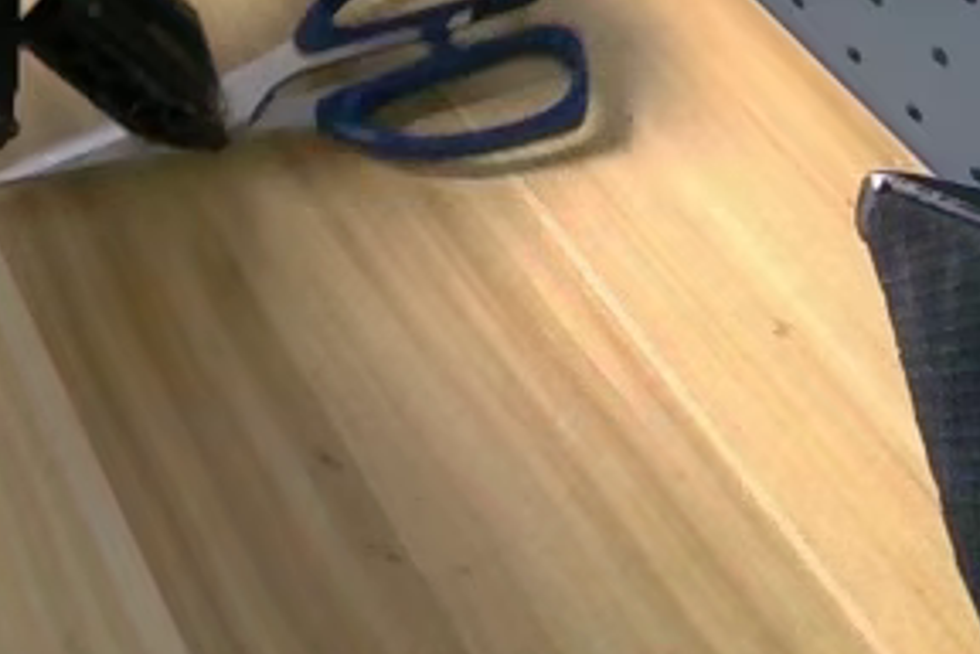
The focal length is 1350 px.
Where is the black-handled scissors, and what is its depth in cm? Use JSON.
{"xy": [437, 35], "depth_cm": 41.1}
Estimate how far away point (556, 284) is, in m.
0.361
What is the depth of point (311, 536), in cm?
32.9
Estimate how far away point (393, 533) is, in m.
0.327
